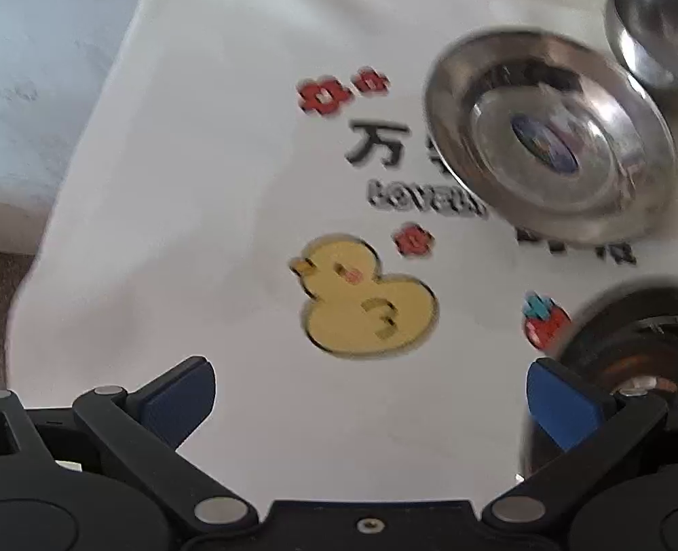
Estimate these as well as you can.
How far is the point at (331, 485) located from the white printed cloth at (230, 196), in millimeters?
155

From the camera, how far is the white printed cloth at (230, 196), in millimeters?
267

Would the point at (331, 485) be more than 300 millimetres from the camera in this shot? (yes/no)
no

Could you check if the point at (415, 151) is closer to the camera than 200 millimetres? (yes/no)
no

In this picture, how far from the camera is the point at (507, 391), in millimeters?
229

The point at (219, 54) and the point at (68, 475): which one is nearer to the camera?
point at (68, 475)

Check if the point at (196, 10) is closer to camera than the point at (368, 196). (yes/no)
no

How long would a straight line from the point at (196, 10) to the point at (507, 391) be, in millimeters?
318

